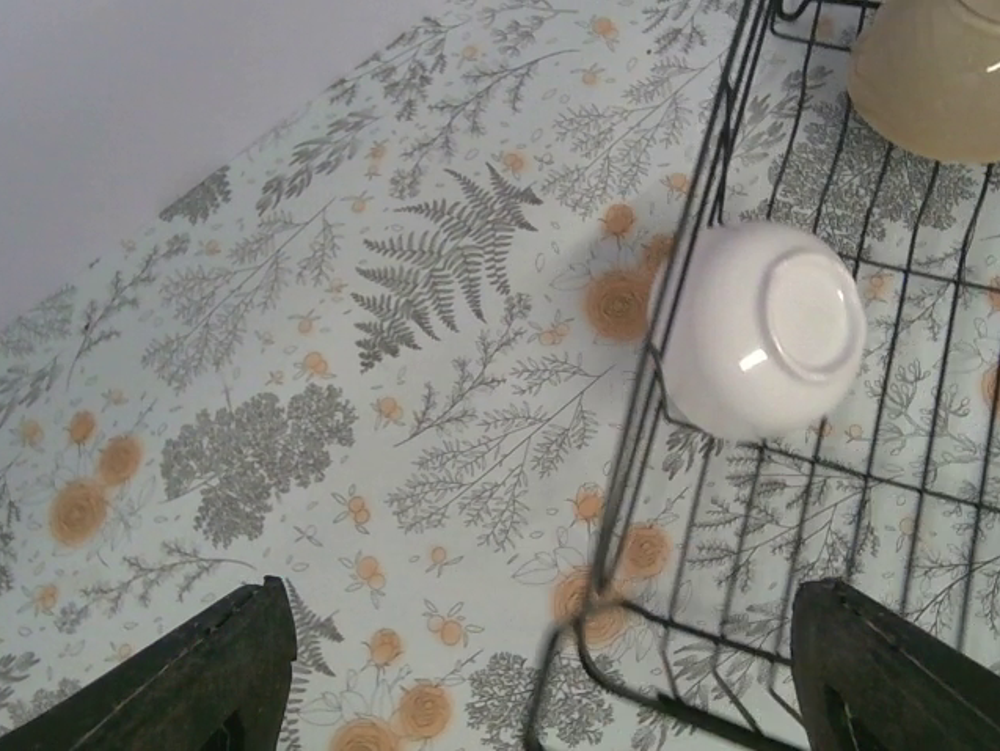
Prompt: Which direction in the image, down or up, should the rack seen at (978, 495) be moved toward the white bowl seen at (760, 357)?
Response: up

Prompt: which direction does the white bowl seen at (760, 357) need to be dragged to reach the rack seen at (978, 495), right or left?
Response: right

Prompt: I need to know whether the white bowl seen at (760, 357) is too wide for fingers that open to 20cm. Is it? (yes/no)
Response: No.

